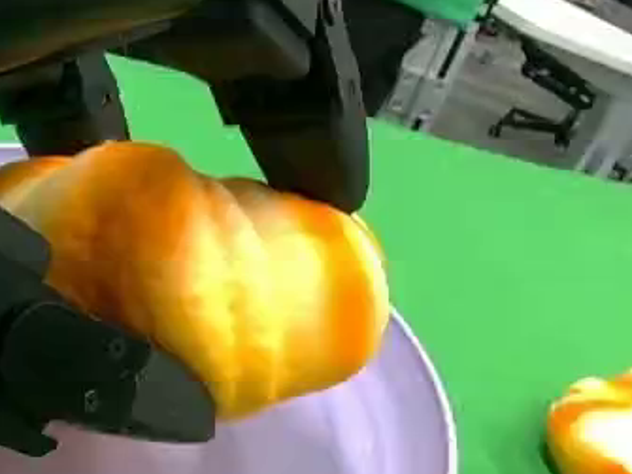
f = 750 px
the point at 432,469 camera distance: 21 centimetres
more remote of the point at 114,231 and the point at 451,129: the point at 451,129
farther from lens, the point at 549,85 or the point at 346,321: the point at 549,85
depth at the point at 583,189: 61 centimetres
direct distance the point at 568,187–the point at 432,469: 43 centimetres
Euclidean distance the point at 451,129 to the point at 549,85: 76 centimetres
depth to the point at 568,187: 59 centimetres
